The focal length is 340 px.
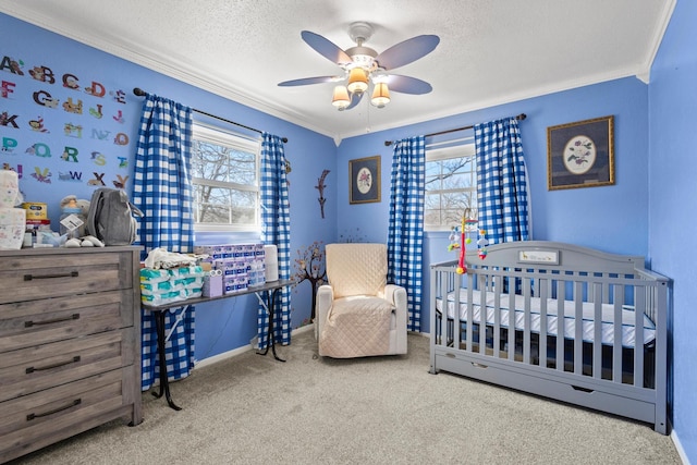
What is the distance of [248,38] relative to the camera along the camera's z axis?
217cm

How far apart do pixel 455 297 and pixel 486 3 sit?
1.89m

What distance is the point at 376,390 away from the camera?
7.73ft

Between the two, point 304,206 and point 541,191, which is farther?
point 304,206

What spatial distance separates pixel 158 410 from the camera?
212 cm

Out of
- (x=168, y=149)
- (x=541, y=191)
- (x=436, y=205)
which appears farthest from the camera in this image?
(x=436, y=205)

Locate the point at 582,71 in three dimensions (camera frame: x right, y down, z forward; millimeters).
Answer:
(1781, -1229, 2602)

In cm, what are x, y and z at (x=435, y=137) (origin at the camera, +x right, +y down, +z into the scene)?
(91, -99, 357)

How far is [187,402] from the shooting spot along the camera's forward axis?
7.25ft

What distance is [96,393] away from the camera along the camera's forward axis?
5.88ft

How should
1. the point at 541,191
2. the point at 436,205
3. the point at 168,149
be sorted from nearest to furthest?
1. the point at 168,149
2. the point at 541,191
3. the point at 436,205

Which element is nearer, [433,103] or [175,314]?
[175,314]

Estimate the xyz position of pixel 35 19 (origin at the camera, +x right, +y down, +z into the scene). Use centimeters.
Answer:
(-178, -121, 194)

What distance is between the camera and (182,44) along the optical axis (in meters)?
2.24

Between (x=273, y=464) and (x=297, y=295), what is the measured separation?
2193 mm

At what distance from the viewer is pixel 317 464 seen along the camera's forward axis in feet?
5.29

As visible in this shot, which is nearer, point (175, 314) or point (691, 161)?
point (691, 161)

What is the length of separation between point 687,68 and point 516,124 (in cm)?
141

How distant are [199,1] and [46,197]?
1.42 m

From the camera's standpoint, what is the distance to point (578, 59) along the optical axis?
7.96 feet

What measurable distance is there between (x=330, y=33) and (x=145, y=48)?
1263 millimetres

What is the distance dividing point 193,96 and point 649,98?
3.44m

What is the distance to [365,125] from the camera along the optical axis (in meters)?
3.96
